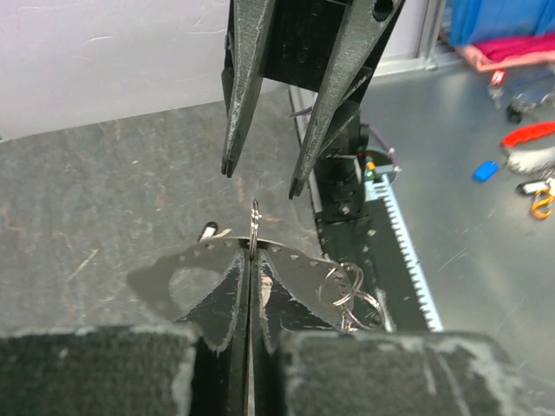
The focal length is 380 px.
Input: For this photo, is the spot at x=484, y=75 or the spot at x=532, y=141 closer to the camera?
Output: the spot at x=532, y=141
Input: Could you estimate how far the spot at x=119, y=139 is from the camera?
Output: around 30.8 inches
Input: Find the distance between the spot at x=157, y=181 and the camera.
Output: around 27.4 inches
Input: In three-dimensional space, how far apart are the spot at x=484, y=75 and the spot at x=532, y=141?
Output: around 7.6 inches
Input: Estimate the camera's range to the spot at x=461, y=230.
Output: around 22.3 inches
Input: Tell me the distance between the camera and the spot at x=83, y=268.
Output: around 23.5 inches
Input: Could you estimate how far the spot at x=348, y=198 is from the camera?
Output: around 24.0 inches
